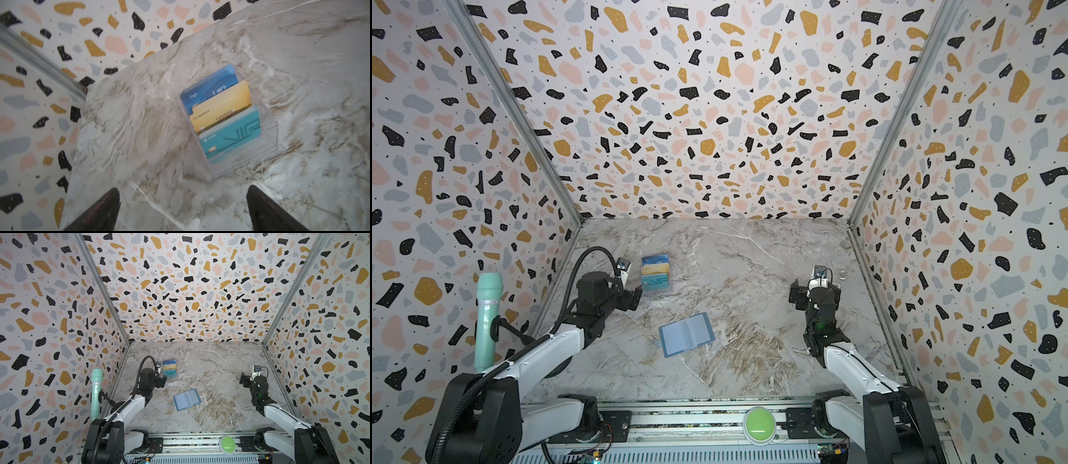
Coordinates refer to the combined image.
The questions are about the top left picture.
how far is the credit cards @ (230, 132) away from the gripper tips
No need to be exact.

11 centimetres.

